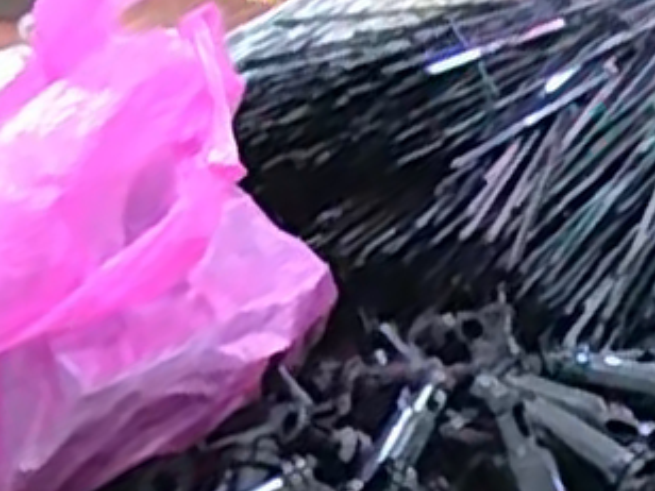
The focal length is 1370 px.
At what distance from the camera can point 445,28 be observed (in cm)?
77.6

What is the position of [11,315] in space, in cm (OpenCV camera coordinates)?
(-10.8, 2.4, 46.3)

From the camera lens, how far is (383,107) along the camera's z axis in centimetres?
67.4

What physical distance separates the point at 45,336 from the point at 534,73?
366 millimetres

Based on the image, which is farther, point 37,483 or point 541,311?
point 541,311

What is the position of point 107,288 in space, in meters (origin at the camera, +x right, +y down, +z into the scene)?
(-0.078, 0.015, 0.481)

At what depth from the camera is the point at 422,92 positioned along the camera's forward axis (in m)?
0.68

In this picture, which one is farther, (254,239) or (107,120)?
(254,239)

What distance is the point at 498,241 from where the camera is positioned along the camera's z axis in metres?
0.62

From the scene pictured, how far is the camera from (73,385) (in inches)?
18.57

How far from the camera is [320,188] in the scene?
666 millimetres

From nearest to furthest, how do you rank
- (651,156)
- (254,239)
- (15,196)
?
1. (15,196)
2. (254,239)
3. (651,156)

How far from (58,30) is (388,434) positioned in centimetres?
19.5

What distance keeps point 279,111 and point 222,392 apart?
0.783ft

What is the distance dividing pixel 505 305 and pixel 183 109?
0.17 metres

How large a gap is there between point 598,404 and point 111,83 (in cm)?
20.9

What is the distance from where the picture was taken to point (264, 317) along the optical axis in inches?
20.42

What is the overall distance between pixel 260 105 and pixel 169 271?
22.5 cm

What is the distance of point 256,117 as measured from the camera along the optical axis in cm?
69.2

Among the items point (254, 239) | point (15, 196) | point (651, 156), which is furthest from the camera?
point (651, 156)

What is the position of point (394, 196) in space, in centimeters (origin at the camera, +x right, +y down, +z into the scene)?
(3.2, -2.3, 65.8)

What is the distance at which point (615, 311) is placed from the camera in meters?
0.61

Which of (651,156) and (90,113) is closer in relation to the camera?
(90,113)
